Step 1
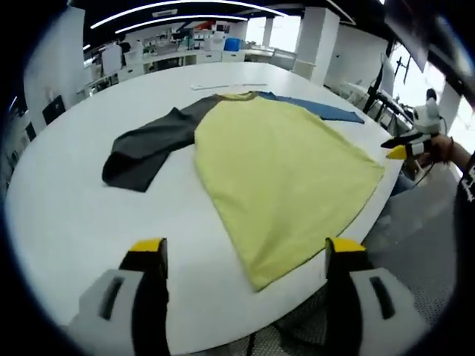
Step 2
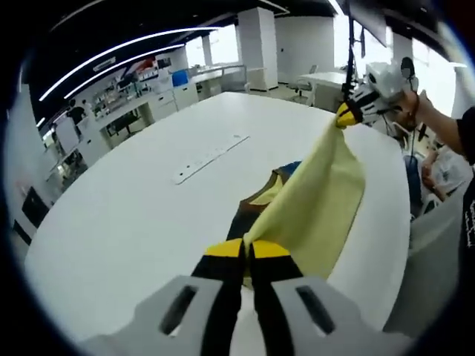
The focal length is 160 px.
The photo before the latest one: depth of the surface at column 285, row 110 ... 15.3 in.
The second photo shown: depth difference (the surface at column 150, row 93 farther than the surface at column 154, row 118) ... 14.0 in.
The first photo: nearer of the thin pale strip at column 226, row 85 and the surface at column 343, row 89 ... The thin pale strip at column 226, row 85.
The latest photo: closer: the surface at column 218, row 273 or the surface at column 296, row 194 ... The surface at column 218, row 273.
